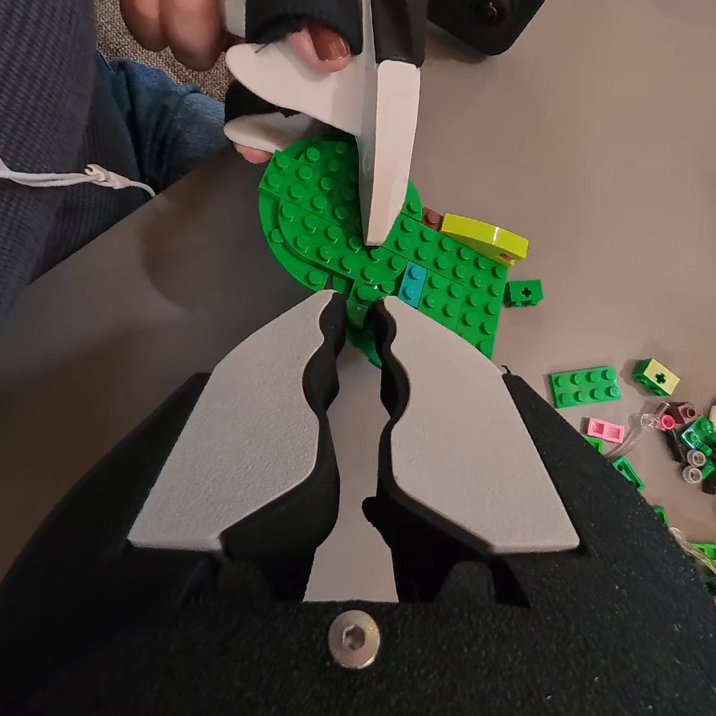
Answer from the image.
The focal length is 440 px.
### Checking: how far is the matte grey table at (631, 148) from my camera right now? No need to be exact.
23cm

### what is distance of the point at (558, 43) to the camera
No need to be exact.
23cm

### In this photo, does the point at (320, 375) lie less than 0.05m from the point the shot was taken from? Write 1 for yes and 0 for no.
0

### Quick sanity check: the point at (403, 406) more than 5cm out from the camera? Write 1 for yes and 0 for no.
1

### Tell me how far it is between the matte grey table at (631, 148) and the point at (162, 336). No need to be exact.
26cm

